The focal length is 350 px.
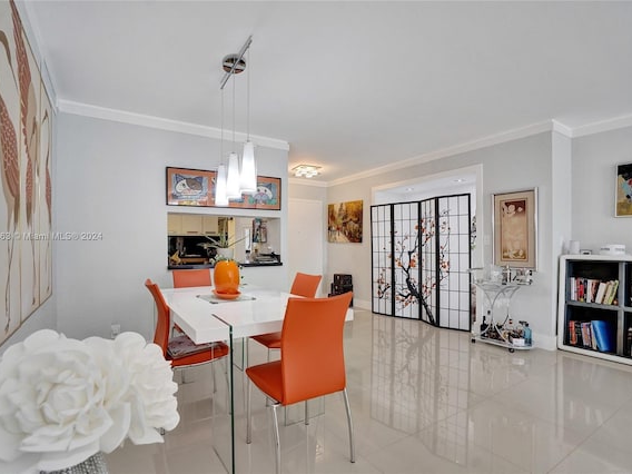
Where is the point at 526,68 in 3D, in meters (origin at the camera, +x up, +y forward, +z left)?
(1.29, 2.67, -1.62)

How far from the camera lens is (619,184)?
12.3ft

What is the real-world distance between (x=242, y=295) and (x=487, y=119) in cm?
314

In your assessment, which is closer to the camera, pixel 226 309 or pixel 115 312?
pixel 226 309

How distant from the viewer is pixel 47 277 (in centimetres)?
266

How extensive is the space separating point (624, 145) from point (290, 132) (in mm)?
3654

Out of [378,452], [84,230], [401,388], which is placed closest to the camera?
[378,452]

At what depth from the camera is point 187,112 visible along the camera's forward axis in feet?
11.8

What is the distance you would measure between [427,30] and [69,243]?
11.7ft

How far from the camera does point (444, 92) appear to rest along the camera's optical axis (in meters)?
3.08

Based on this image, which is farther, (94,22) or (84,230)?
(84,230)

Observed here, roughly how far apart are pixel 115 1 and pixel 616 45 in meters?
3.20

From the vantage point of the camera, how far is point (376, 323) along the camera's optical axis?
5.26 meters

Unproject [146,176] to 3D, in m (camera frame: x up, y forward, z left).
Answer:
(0.65, 3.72, 1.82)

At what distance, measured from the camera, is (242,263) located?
4332mm

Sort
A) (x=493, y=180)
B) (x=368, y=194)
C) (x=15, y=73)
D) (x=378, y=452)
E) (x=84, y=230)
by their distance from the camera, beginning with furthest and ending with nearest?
(x=368, y=194)
(x=493, y=180)
(x=84, y=230)
(x=378, y=452)
(x=15, y=73)

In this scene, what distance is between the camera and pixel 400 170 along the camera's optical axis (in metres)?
5.63

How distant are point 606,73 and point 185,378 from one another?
14.2ft

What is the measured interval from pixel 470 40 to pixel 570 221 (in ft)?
9.48

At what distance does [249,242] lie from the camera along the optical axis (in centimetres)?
501

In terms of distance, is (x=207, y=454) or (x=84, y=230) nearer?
(x=207, y=454)

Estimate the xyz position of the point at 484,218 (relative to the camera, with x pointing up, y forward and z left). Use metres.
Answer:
(0.23, 4.42, -2.14)

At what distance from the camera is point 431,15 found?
205 centimetres
